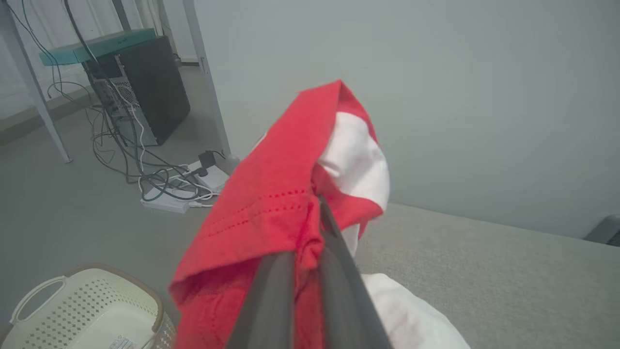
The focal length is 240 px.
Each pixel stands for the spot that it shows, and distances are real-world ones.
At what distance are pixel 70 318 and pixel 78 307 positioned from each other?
0.028 m

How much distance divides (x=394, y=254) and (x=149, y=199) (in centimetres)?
101.2

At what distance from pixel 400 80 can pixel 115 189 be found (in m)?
1.226

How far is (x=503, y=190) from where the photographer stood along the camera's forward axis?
0.532 m

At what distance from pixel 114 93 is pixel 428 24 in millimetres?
1325

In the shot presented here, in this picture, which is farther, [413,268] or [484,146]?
[484,146]

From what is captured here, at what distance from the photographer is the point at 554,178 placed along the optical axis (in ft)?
1.575

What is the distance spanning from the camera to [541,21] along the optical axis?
34.6 centimetres

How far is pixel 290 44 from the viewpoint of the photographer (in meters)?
0.480

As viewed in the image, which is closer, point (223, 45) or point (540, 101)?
point (540, 101)

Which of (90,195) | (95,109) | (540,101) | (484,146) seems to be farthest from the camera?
(95,109)

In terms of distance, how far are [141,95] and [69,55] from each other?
382mm

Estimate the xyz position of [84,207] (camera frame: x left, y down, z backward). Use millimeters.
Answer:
(952, 91, -961)

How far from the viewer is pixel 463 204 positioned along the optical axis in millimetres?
583

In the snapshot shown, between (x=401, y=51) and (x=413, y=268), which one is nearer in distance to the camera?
(x=413, y=268)

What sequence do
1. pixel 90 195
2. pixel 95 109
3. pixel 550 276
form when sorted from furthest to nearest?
1. pixel 95 109
2. pixel 90 195
3. pixel 550 276

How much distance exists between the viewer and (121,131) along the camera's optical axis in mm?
1237

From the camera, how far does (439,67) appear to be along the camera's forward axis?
0.429m

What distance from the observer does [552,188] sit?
49.4 centimetres

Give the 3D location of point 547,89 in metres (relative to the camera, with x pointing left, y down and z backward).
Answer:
(-0.415, -0.169, -0.396)

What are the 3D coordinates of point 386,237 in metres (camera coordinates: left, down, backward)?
(-0.098, 0.067, -0.305)

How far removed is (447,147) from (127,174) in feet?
4.307

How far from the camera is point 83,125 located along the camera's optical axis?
5.110ft
